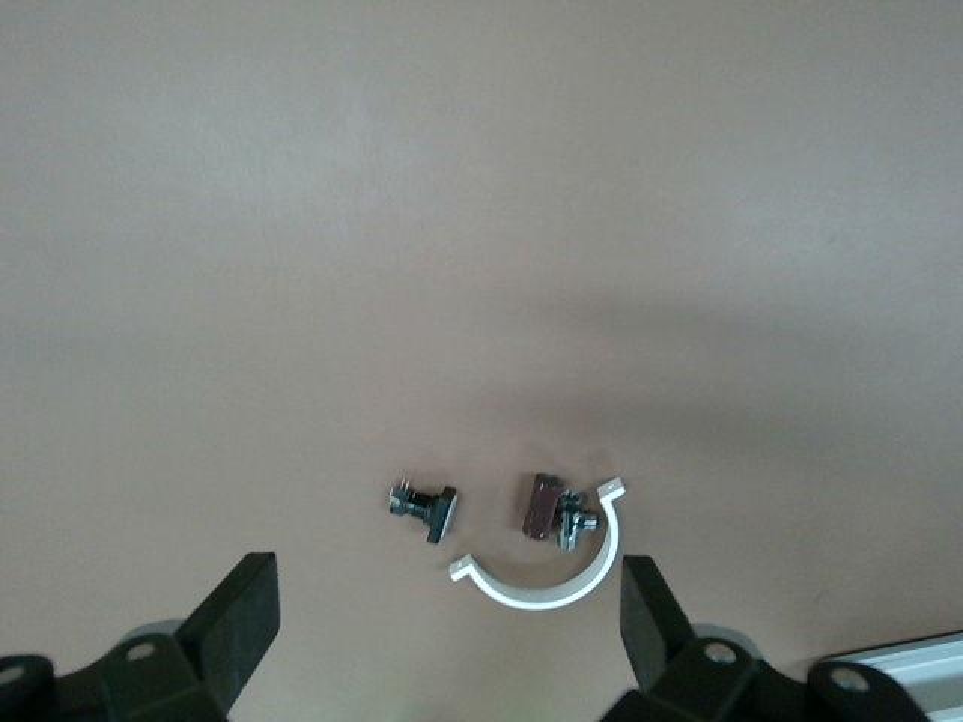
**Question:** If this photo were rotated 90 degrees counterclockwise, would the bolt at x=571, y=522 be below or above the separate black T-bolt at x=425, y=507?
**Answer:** Above

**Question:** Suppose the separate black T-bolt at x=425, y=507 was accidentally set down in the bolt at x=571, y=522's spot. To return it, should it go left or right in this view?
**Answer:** Left

